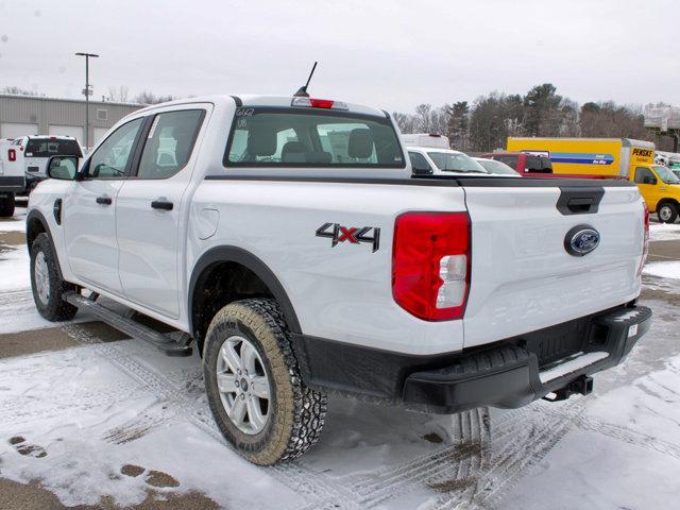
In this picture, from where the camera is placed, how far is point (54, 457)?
10.3 feet

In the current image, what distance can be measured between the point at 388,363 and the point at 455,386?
0.91ft

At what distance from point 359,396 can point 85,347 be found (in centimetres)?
303

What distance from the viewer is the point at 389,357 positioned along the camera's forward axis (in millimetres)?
2473

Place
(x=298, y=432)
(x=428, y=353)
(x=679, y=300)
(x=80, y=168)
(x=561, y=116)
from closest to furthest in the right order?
1. (x=428, y=353)
2. (x=298, y=432)
3. (x=80, y=168)
4. (x=679, y=300)
5. (x=561, y=116)

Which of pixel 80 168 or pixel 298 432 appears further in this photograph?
pixel 80 168

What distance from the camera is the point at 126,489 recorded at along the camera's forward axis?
9.40 feet

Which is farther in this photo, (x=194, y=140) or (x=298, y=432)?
(x=194, y=140)

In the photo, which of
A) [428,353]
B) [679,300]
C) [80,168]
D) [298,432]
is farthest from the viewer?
[679,300]

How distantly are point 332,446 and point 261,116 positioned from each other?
1932 mm

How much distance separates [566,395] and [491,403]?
74 centimetres

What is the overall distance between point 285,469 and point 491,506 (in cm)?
98

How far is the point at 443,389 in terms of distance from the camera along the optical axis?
7.79 ft

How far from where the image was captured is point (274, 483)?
2932 millimetres

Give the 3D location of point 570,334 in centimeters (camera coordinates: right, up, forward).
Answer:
(110, -38, 302)

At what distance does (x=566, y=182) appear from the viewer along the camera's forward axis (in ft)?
9.65

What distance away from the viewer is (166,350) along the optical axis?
12.0 feet

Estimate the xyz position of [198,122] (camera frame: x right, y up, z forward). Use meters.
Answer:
(-0.83, 0.78, 3.71)

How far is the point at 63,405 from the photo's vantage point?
375cm

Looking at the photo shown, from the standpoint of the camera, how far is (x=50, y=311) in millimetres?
5520

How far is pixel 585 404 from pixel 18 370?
3.80 metres

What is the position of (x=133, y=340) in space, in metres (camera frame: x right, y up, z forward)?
(-1.68, -0.70, 5.12)

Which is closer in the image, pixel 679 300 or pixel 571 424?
pixel 571 424
